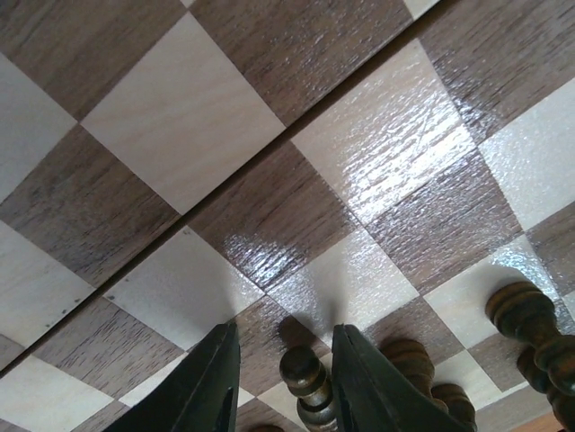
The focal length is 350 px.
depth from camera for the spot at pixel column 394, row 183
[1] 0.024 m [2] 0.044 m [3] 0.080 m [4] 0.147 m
3
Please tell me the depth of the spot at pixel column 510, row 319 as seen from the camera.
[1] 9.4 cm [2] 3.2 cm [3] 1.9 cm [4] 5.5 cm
1
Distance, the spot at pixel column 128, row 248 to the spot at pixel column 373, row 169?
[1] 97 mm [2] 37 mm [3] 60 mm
3
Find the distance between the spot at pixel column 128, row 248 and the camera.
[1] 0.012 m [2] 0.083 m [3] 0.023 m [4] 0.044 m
2
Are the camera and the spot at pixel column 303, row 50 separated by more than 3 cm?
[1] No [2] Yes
2
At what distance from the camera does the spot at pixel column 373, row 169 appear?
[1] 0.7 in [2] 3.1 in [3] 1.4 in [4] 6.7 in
2
